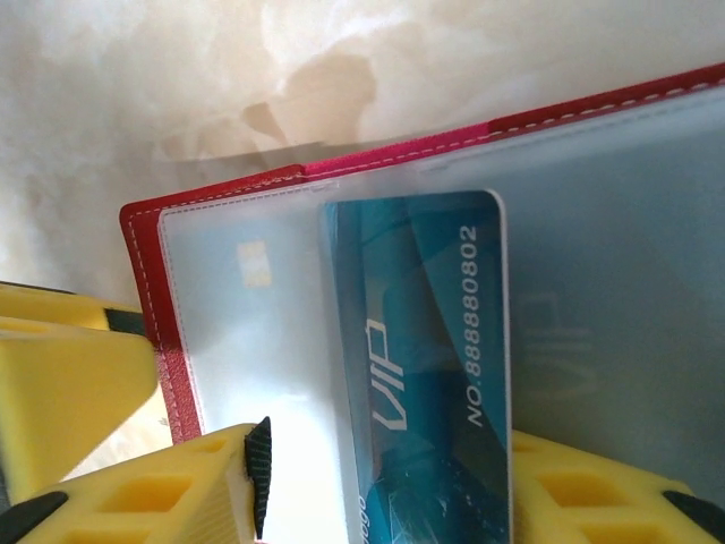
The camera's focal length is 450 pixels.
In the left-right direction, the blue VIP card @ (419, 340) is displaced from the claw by 8 mm right.
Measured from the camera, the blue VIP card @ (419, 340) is 65 mm away.
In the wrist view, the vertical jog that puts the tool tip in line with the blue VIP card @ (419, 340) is 36 mm up.
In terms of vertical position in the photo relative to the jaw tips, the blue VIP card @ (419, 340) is further up.
